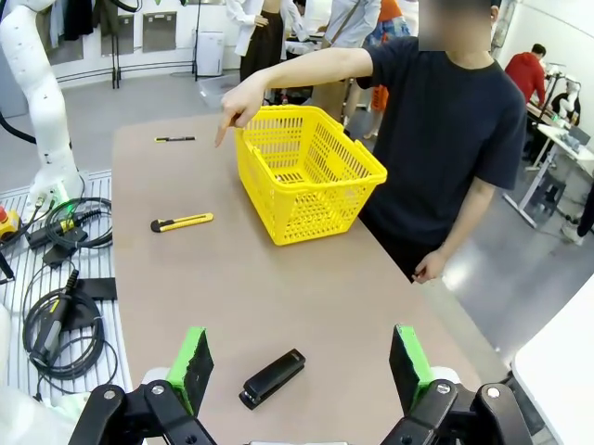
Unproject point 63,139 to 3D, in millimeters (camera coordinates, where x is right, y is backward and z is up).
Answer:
(-678, -793, 266)

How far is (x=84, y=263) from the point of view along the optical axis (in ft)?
2.543

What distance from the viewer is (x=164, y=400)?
0.087m

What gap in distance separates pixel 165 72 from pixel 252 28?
2.288 meters

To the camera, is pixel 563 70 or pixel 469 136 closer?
pixel 469 136

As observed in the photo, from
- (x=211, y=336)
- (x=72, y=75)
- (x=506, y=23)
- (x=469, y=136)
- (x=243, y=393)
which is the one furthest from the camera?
(x=506, y=23)

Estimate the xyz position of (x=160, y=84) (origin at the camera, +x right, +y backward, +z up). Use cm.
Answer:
(-160.5, -349.1, 171.7)

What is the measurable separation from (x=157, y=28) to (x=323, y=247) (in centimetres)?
388.2

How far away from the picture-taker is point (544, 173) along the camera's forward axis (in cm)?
268.1

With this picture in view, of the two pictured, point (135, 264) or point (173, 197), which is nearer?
point (135, 264)

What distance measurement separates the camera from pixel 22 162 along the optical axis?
2185mm

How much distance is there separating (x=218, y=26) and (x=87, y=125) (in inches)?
80.02

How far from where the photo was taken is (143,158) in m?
0.909

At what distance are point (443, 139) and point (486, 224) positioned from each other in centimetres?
229.1

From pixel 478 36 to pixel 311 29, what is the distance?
197.5 cm

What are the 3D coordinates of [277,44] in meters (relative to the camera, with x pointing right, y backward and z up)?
(-0.136, -2.171, 1.343)

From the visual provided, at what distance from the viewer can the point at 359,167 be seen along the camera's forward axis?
2.454 ft

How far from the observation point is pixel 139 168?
0.873 meters

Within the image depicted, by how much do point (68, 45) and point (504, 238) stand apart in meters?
4.926

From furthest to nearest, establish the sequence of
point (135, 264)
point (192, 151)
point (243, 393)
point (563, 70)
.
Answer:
1. point (563, 70)
2. point (192, 151)
3. point (135, 264)
4. point (243, 393)

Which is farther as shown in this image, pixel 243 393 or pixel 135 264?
pixel 135 264

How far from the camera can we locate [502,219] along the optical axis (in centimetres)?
273.6

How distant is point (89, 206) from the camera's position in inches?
36.16
